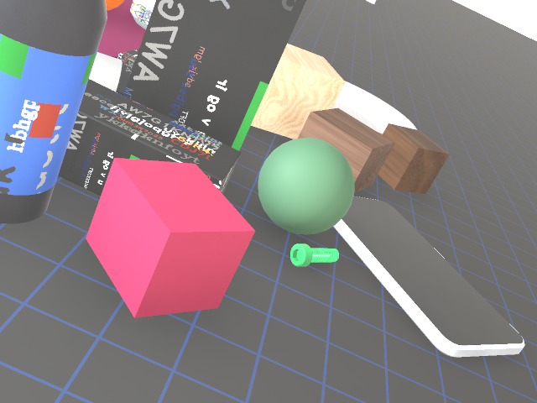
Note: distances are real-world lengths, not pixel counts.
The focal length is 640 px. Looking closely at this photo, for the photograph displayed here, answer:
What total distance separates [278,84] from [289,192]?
0.571ft

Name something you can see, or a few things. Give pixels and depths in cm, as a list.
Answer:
- ball (306,185): 34.7 cm
- cube (411,159): 51.4 cm

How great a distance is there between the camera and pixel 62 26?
9.39 inches

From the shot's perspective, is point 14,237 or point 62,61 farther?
point 14,237

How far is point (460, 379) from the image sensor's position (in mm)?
321

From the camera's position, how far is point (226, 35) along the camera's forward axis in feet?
1.126

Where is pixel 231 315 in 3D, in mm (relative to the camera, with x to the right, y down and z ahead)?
(-17, 51, 287)

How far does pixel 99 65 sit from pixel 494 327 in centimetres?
28.6

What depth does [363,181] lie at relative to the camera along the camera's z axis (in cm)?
48.3

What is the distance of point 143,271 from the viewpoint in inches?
9.99

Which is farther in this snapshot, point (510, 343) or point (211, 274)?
point (510, 343)

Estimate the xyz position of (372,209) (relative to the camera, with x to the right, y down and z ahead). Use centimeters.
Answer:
(7.2, 0.6, 44.5)

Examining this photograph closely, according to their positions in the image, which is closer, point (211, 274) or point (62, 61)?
point (62, 61)

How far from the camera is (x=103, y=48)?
1.657ft

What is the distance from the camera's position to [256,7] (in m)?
0.337

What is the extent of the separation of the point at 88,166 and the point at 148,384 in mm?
132

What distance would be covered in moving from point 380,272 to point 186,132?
0.453 feet

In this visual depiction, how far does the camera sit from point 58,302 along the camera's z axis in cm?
24.8
